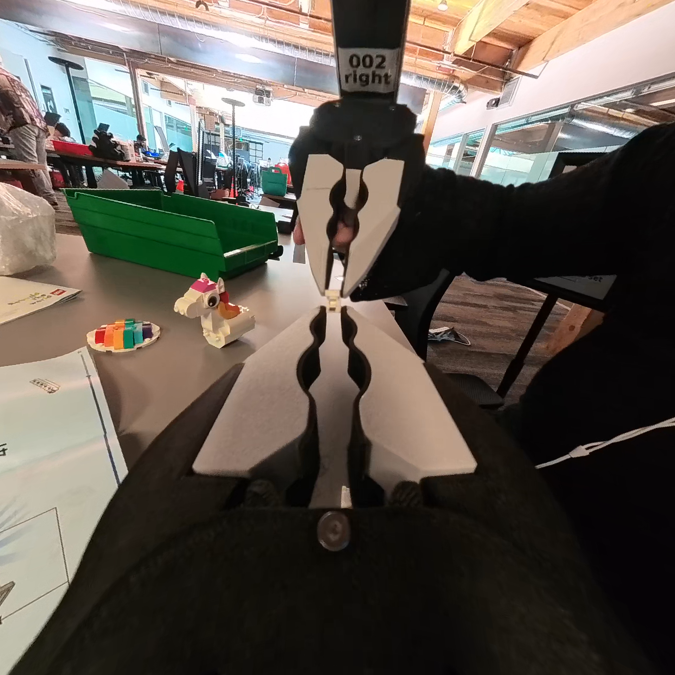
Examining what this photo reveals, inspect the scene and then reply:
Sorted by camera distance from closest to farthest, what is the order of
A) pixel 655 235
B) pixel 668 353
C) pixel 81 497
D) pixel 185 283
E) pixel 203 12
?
pixel 81 497 < pixel 668 353 < pixel 655 235 < pixel 185 283 < pixel 203 12

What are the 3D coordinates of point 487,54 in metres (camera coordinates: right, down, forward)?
(2.417, -4.555, 4.555)

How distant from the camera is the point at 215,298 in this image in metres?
0.281

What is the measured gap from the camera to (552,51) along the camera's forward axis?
3.939m

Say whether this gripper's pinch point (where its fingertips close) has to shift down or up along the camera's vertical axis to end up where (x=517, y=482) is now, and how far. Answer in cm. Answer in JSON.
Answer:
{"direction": "down", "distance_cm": 4.7}

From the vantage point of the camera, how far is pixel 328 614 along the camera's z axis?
4.1 centimetres

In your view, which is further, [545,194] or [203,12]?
[203,12]

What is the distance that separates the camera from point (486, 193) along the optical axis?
12.79 inches

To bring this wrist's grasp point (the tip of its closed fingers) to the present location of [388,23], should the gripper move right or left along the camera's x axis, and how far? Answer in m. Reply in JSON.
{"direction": "right", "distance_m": 0.029}

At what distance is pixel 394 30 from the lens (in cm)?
16.4

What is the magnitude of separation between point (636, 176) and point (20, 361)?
0.574 meters

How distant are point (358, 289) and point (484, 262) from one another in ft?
0.603

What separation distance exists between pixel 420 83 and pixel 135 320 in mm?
6273

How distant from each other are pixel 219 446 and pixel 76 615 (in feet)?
0.105

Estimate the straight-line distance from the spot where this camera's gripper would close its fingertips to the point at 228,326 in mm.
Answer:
196

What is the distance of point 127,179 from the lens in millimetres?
4260

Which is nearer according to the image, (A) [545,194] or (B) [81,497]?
(B) [81,497]

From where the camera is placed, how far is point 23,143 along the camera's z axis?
3136 millimetres

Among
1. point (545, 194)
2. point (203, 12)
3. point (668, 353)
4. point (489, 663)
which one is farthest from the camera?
point (203, 12)

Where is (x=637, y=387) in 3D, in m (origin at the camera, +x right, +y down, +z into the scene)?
(0.208, 0.034, 0.196)

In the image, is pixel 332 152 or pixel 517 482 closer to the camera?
pixel 517 482

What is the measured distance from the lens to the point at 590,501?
19.4 centimetres

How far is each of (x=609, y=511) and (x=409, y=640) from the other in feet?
0.760

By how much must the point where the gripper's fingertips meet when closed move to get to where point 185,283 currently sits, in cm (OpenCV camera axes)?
(-24.8, -7.3, 30.9)

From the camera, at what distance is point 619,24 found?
320.9 cm

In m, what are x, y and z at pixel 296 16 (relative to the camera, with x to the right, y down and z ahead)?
(-0.608, -4.761, 4.203)

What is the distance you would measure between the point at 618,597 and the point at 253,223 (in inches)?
27.41
